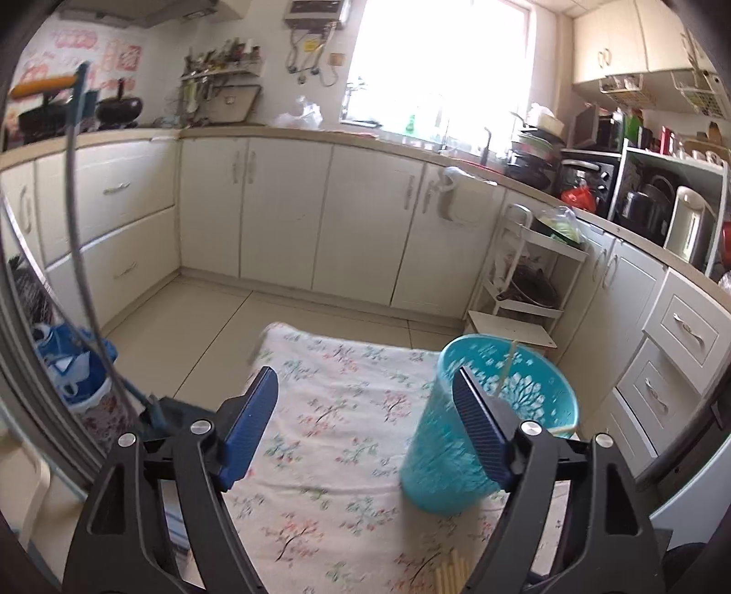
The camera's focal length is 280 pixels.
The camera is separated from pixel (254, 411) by 9.0 cm.
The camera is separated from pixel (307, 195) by 109.5 cm.
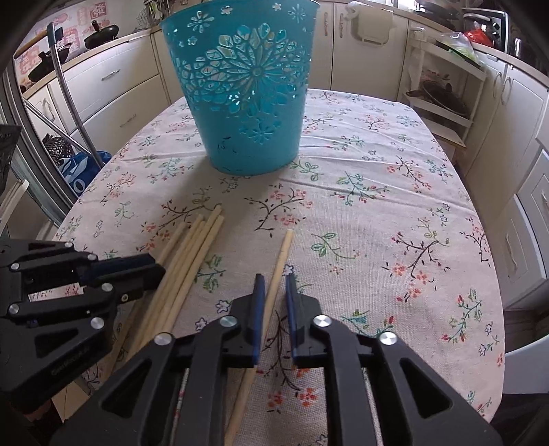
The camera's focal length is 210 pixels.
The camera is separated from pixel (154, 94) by 103.0 cm.
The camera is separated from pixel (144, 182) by 20.3 cm.
